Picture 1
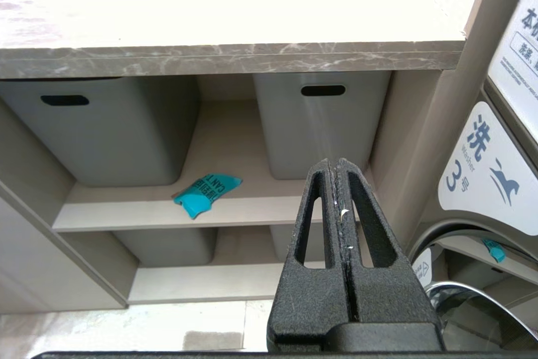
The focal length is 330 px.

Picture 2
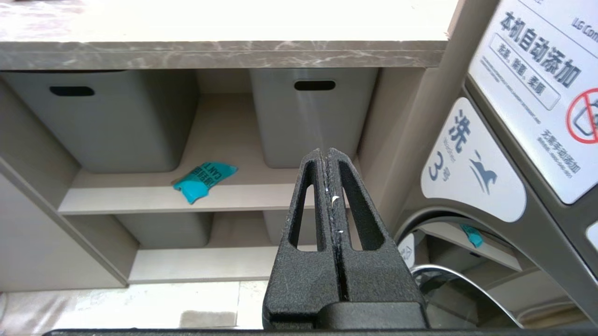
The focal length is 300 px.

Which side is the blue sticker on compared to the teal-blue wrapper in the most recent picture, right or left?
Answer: Right
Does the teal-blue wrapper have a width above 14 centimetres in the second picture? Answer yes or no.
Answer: No
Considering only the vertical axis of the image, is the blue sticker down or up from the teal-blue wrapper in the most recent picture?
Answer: Down
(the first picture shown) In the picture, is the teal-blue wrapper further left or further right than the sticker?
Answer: Left
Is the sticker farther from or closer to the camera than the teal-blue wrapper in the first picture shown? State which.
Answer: Closer
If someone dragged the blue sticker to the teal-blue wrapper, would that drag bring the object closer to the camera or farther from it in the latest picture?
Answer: Farther
